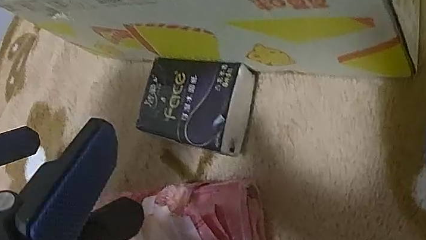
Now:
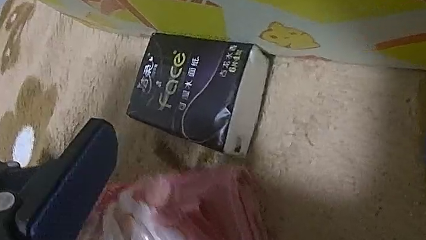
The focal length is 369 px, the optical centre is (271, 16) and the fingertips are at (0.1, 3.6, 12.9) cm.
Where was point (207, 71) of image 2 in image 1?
[204, 87]
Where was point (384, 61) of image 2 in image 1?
[347, 72]
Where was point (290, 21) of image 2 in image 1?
[269, 42]
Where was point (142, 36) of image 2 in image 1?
[145, 60]
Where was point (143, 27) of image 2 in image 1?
[147, 53]
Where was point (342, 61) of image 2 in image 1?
[313, 74]
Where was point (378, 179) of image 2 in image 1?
[349, 168]
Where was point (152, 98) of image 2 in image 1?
[158, 112]
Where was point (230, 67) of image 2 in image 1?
[223, 82]
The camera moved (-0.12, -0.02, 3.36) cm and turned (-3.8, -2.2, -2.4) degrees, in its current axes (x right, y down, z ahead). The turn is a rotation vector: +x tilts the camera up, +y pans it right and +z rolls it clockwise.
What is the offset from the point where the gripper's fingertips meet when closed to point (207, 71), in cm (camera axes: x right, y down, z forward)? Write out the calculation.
In image 1: (204, 87)
Lens distortion: too large to triangulate
Depth ≈ 14.6 cm
Right of the camera = (x - centre x) × depth / focal length = (207 - 271) × 14.6 / 369 = -2.5 cm
Down from the camera = (y - centre y) × depth / focal length = (71 - 16) × 14.6 / 369 = 2.2 cm
Offset = (right, down, depth) - fingertips = (-2.5, 2.2, 14.6) - (0.1, 3.6, 12.9) = (-2.6, -1.4, 1.7) cm
Between the fingers? no
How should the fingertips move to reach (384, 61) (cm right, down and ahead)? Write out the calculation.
In image 1: (347, 72)
Lens distortion: small
Without the rotation = (347, 72) rotated by (3.8, 2.2, 2.4) degrees = (359, 51)
Shift in x = 359 - 384 = -25 px
Pixels from centre = 359 - 271 = 88 px
Depth = (focal length × move right - pixels from centre × move ahead) / shift = (369 × (-0.12) - 88 × 3.36) / (-25) = (-44.28 - 295.68) / (-25) = -339.96 / (-25) = 13.6 cm
Right of the camera ≈ 4.3 cm
Down from the camera ≈ 1.8 cm
Offset = (right, down, depth) - fingertips = (4.3, 1.8, 13.6) - (0.1, 3.6, 12.9) = (4.2, -1.8, 0.7) cm
Between the fingers? maybe
